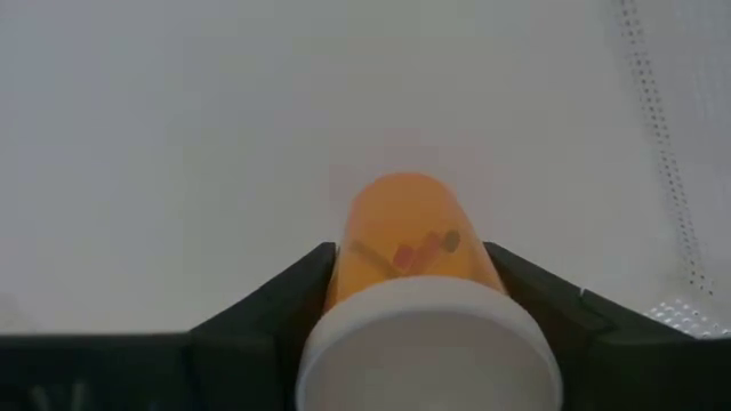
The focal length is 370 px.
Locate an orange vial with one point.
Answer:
(410,257)

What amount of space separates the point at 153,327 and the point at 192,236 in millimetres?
49

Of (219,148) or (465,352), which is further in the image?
(219,148)

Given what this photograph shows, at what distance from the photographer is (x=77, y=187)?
14.0 centimetres

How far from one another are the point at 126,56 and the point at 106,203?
0.183ft

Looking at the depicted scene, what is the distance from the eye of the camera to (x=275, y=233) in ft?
0.498

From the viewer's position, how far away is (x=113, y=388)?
3.7 centimetres

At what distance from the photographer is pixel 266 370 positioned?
57mm

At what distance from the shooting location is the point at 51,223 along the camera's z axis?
0.144 meters

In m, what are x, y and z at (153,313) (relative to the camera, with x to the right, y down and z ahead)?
(-0.092, 0.046, 0.161)

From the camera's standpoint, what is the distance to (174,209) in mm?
146

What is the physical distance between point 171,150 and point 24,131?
0.053m

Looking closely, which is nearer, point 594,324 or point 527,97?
point 594,324

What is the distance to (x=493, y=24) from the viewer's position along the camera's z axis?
0.133 meters

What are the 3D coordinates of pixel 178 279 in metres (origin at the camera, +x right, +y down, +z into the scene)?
(-0.078, 0.030, 0.156)

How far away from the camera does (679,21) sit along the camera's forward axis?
0.133 m

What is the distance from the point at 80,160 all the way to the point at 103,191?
0.013m
